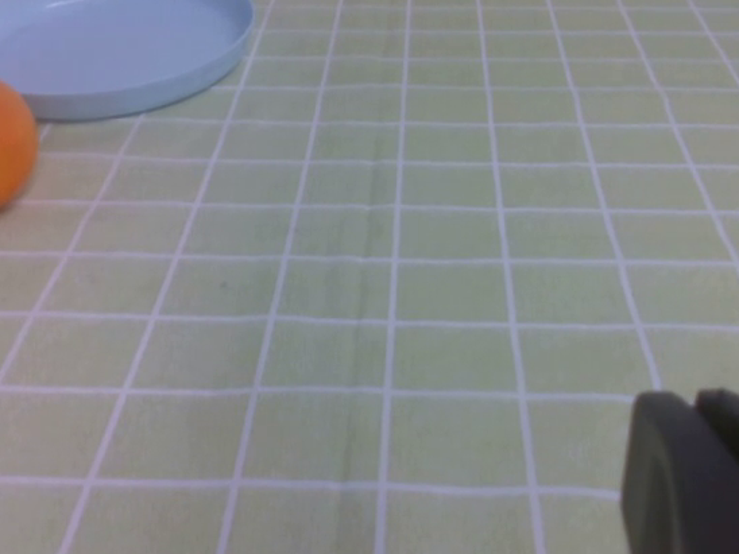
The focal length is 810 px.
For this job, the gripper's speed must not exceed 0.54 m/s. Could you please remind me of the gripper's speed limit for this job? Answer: The gripper's speed limit is 0.54 m/s.
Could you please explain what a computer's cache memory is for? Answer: Cache memory keeps frequently used data close to the processor so it can be reached quickly.
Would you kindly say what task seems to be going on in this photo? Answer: It looks like a tabletop pick-and-place task, though nothing is visibly being held yet.
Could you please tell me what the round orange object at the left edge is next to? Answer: A light blue plate
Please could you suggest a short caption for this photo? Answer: Gripper's view of a checked green tabletop
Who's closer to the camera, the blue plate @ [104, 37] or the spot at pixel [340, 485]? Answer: spot at pixel [340, 485]
